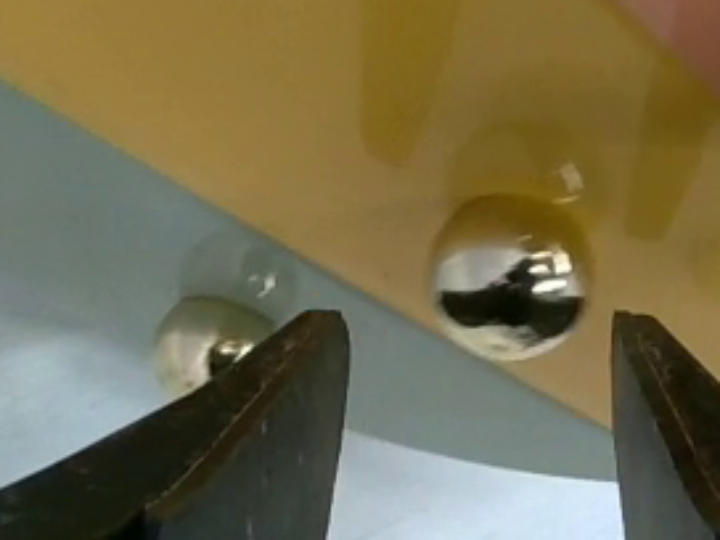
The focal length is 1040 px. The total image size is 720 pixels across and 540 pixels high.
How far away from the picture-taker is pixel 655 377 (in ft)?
0.363

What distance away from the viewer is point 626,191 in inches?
5.43

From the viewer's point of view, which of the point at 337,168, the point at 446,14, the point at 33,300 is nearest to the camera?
the point at 446,14

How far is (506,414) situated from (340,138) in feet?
0.243

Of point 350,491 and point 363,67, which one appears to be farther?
point 350,491

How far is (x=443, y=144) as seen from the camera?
0.454 feet

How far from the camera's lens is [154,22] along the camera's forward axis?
0.440 feet

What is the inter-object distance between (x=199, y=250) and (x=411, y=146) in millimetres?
48

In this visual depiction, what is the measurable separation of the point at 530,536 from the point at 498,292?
200 millimetres

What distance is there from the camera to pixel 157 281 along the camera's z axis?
18.4 cm

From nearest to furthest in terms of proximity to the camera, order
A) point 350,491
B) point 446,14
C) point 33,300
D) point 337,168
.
1. point 446,14
2. point 337,168
3. point 33,300
4. point 350,491

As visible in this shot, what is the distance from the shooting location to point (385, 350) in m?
0.183

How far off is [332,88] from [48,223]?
0.067 m

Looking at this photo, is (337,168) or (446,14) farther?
(337,168)

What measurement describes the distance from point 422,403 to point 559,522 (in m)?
0.154

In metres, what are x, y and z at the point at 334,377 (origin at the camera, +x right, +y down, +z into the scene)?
(-0.003, 0.015, 0.146)

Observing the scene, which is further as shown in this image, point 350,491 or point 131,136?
point 350,491

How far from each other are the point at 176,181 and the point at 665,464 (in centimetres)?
9.1

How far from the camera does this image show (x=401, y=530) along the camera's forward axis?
0.958 feet

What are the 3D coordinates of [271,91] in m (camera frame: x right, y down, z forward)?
(-0.011, -0.024, 0.138)

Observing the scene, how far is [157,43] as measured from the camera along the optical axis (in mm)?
137

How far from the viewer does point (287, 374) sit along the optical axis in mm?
119

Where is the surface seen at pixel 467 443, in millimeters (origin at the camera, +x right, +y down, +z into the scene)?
(21, 34, 205)
